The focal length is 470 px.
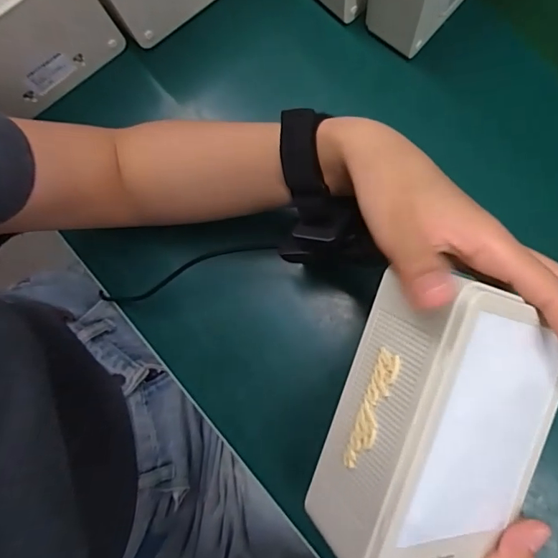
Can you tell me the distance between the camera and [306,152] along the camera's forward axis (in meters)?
0.269

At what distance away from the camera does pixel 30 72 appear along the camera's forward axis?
1.347 ft

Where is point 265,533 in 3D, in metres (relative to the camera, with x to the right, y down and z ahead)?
(-0.009, 0.252, 0.496)

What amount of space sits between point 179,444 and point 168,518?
66mm

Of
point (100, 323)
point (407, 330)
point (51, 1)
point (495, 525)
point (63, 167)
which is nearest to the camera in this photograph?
point (407, 330)

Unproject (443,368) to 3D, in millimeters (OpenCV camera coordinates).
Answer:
(69, 36, 188)

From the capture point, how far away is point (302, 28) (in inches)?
17.44

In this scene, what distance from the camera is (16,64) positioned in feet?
1.299

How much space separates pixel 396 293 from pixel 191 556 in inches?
16.54

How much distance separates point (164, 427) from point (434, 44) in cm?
44.3

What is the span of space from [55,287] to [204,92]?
0.815 ft

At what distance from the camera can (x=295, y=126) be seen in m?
0.264

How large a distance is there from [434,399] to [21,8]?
38.9 cm

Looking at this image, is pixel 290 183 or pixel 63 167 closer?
pixel 290 183

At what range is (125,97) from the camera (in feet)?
1.501

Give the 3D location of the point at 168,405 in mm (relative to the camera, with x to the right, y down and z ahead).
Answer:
(-99, 117, 475)

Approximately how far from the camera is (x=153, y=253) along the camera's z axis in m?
0.438

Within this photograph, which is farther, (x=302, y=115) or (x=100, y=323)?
(x=100, y=323)

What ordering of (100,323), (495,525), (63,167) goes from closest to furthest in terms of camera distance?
(495,525) → (63,167) → (100,323)

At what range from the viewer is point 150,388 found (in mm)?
467

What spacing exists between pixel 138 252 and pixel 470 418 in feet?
1.045

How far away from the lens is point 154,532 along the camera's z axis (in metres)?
0.468

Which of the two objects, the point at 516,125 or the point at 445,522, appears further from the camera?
the point at 516,125
